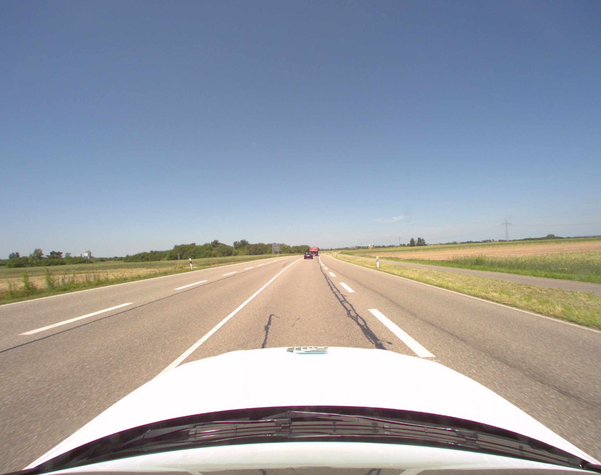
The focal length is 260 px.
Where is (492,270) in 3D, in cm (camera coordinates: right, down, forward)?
(1250, 214, 1648)

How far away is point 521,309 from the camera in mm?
6417

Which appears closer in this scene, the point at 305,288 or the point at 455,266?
the point at 305,288

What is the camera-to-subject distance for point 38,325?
5.67m

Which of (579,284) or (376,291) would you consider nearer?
(376,291)

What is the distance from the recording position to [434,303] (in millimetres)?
7318

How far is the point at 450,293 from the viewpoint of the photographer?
8816mm

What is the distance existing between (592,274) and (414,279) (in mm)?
7860

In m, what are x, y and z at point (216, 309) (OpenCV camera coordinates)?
(-2.28, 1.91, 6.89)

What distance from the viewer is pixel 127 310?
6903mm

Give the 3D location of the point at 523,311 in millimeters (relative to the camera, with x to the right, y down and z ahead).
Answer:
(5481, 1802, 6172)

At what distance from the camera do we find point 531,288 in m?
9.38

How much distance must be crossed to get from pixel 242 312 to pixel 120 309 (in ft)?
11.5

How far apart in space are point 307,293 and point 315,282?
347cm

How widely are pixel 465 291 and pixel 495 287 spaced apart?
2.86m

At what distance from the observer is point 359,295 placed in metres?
8.76

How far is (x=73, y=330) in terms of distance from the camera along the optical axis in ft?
17.2

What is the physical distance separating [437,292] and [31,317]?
12.0 metres

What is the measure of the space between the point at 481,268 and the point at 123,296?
20.6 metres

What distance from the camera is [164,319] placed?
19.3ft

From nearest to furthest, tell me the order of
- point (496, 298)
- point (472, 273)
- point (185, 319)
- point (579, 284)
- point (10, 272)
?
point (185, 319) → point (496, 298) → point (579, 284) → point (472, 273) → point (10, 272)

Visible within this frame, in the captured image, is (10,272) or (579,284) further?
(10,272)

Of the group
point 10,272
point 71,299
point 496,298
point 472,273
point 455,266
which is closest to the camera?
point 496,298
